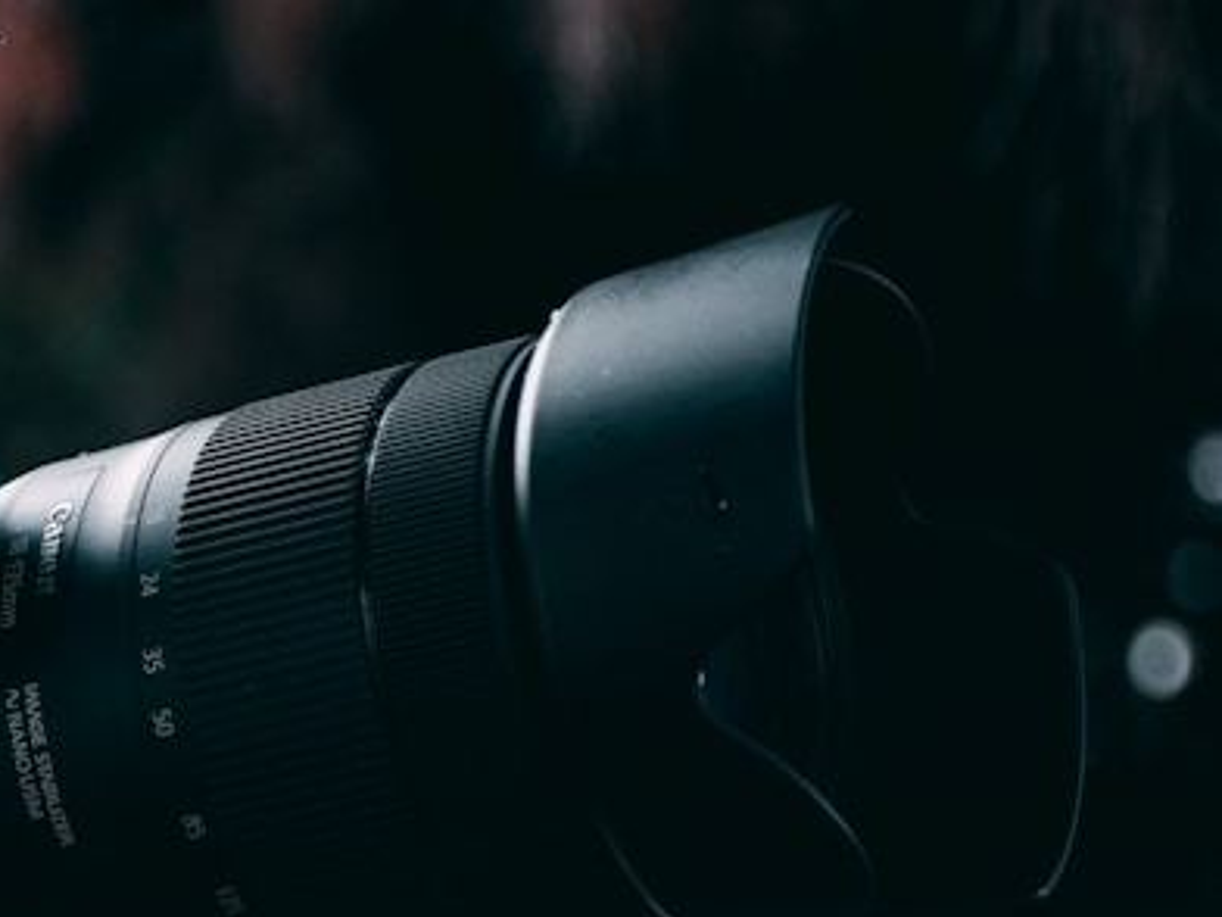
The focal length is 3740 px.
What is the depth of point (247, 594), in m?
0.477
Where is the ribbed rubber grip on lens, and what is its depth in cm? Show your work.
Pixel: (347, 619)
Endpoints: (316, 906), (372, 375)
Span in the image = √((372 − 316)² + (906 − 375)²) = 534 px
Real span ≈ 6.7 cm
Depth = focal length × real span / span in the image = 3740 × 6.7 / 534 = 46.9 cm
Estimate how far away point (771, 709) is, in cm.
49.8
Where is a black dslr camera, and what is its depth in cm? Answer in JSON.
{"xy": [182, 700], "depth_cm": 47.4}
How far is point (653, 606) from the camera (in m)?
0.442
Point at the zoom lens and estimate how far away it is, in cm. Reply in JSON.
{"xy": [484, 656], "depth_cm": 46.1}
